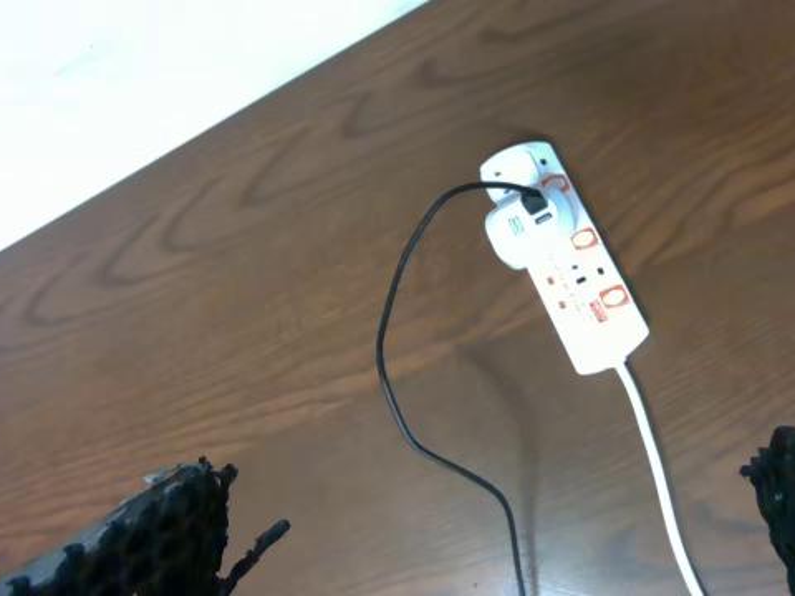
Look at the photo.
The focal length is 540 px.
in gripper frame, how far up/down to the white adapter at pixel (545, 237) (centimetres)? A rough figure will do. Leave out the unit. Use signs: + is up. -6
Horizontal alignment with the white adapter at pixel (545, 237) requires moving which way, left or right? right
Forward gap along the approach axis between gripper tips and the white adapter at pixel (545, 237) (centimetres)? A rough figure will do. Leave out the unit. 33
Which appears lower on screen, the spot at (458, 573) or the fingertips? the spot at (458, 573)
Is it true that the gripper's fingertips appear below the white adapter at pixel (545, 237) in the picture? yes
